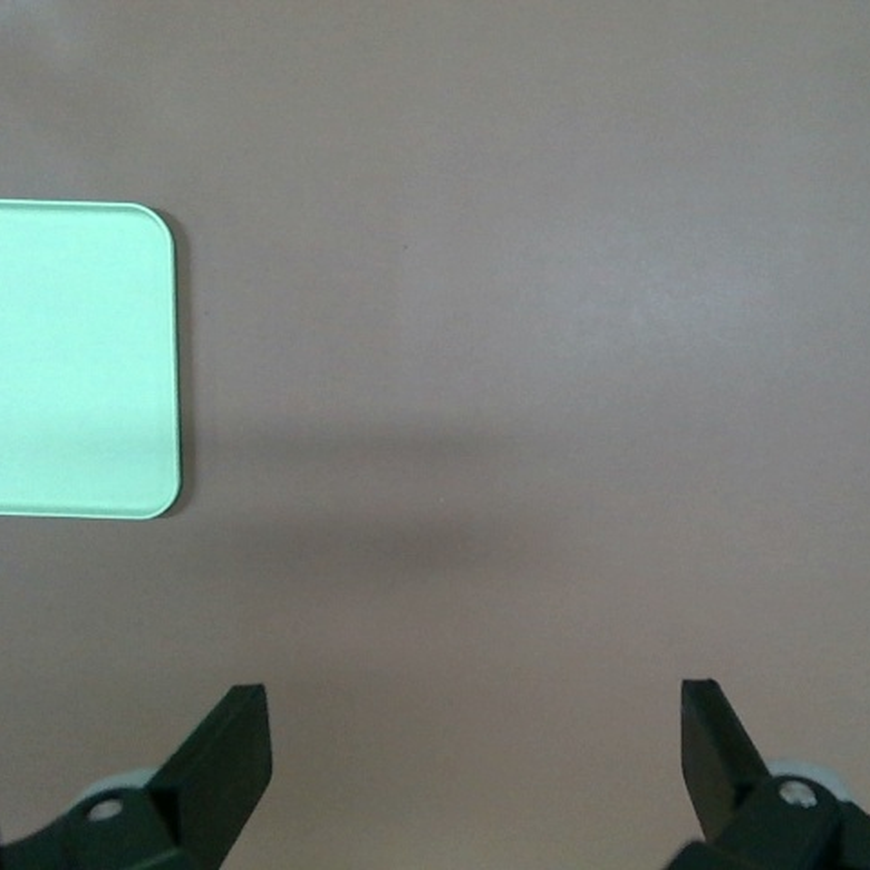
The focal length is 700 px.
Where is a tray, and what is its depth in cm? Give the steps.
Pixel: (57, 290)
Endpoints: (59, 203), (59, 515)
Size in pixels = 515 - 203 = 312 px
Actual size: about 26.6 cm
Depth = focal length * actual size / size in pixels = 700 * 26.6 / 312 = 59.7 cm
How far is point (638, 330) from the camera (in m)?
0.588
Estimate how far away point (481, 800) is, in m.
0.643
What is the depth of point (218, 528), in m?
0.615
